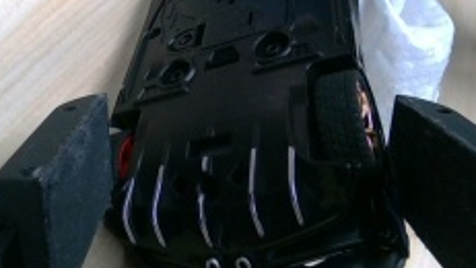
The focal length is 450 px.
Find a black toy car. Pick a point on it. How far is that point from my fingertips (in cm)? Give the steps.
Where the fingertips would meet: at (248, 124), depth: about 11.4 cm
Black toy car: at (254, 219), depth: about 8.0 cm
Forward = object depth - fingertip depth = 8.0 - 11.4 = -3.4 cm
Right of the fingertips: about -0.2 cm
Down from the fingertips: about 1.5 cm
Distance = sqrt(forward^2 + right^2 + down^2) = sqrt((-3.4)^2 + (-0.2)^2 + 1.5^2) = 3.7 cm
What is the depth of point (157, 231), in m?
0.087
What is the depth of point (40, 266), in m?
0.066
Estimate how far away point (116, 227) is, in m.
0.115
